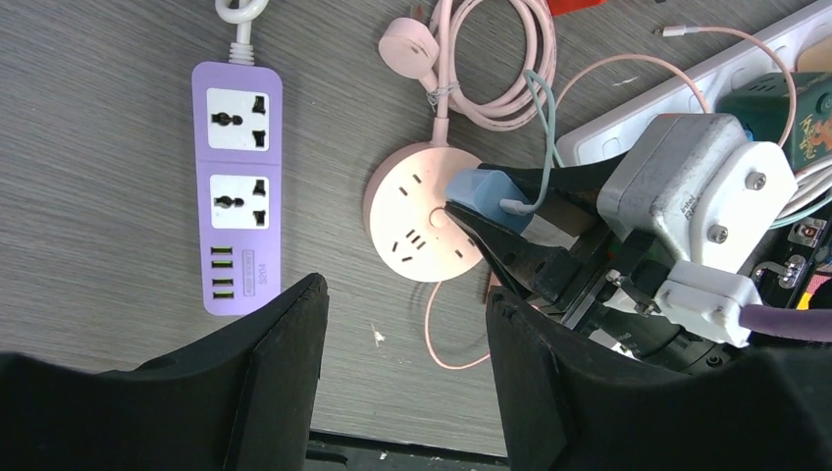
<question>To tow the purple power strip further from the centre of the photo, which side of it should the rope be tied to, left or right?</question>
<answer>left</answer>
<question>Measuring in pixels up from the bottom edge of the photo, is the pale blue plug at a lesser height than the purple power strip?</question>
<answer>yes</answer>
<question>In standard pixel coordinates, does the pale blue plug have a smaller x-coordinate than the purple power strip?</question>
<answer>no</answer>
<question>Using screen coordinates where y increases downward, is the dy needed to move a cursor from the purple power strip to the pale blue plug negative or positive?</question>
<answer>positive</answer>
